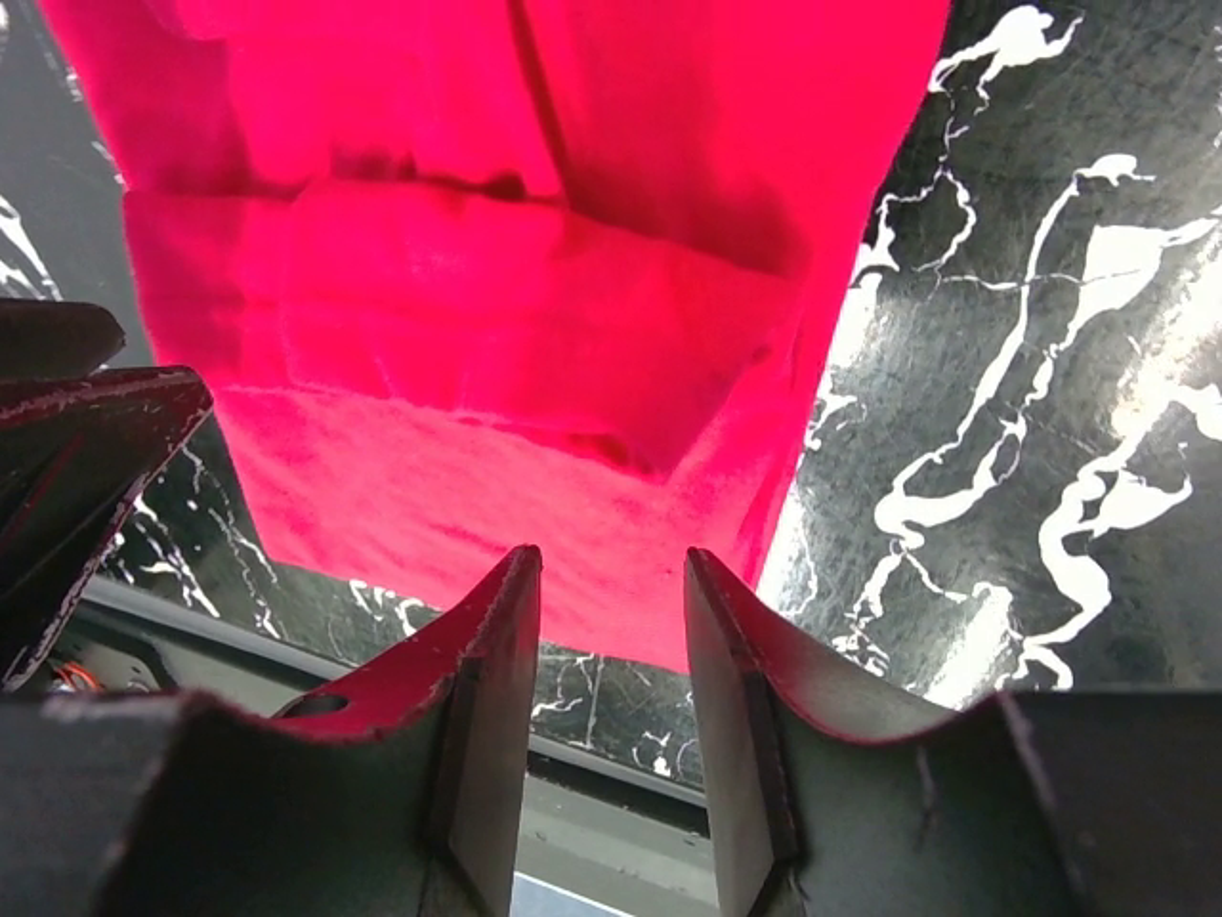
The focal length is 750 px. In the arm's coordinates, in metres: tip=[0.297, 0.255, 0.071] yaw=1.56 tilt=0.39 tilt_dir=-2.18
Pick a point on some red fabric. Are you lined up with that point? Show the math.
Red fabric: pixel (499, 266)
Spot straight below the gripper: (689, 399)
Gap right in the picture ≈ -0.036 m
Gap up in the picture ≈ 0.044 m
Picture right, in the arm's axes = (cos(yaw), sin(yaw)) = (cos(1.56), sin(1.56)) = (0.011, 1.000)
Picture up, in the arm's axes = (-sin(yaw), cos(yaw)) = (-1.000, 0.011)
Move = gap right × picture right + gap up × picture up = -0.036 × (0.011, 1.000) + 0.044 × (-1.000, 0.011) = (-0.044, -0.036) m
Goal = tip + move = (0.297, 0.255) + (-0.044, -0.036) = (0.253, 0.219) m
Distance to move = √((-0.044)² + (-0.036)²) = 0.057 m
Lined up (within 0.02 m)? 0.057 ≥ 0.02, so no
